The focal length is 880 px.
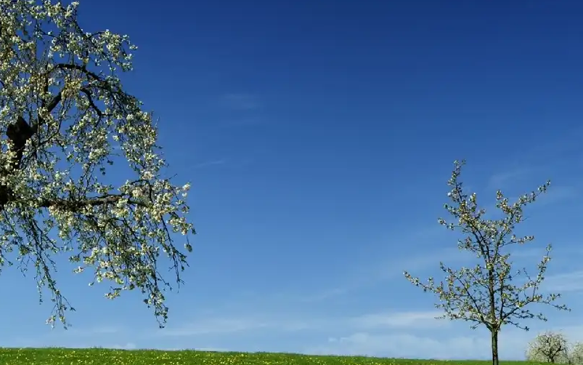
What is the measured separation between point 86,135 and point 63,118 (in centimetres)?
94

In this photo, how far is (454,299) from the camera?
1240 inches

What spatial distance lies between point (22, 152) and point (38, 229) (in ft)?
9.79

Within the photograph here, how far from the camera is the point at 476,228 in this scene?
31182 mm

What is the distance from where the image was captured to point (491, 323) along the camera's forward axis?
30846 mm

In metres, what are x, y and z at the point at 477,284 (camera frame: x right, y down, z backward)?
(6.65, 3.66, -31.16)

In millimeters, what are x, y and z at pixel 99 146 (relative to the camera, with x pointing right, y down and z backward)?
(-6254, -1247, -31021)

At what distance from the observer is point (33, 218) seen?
30972mm

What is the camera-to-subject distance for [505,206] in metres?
30.9

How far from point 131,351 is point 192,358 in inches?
267

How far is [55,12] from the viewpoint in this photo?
101 feet

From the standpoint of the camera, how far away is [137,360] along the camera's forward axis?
45.4 meters

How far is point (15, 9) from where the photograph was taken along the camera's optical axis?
30.7m

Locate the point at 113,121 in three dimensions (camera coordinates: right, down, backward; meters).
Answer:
(-5.89, -2.10, -31.39)

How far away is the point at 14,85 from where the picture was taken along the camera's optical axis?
30537 mm

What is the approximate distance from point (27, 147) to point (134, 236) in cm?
497
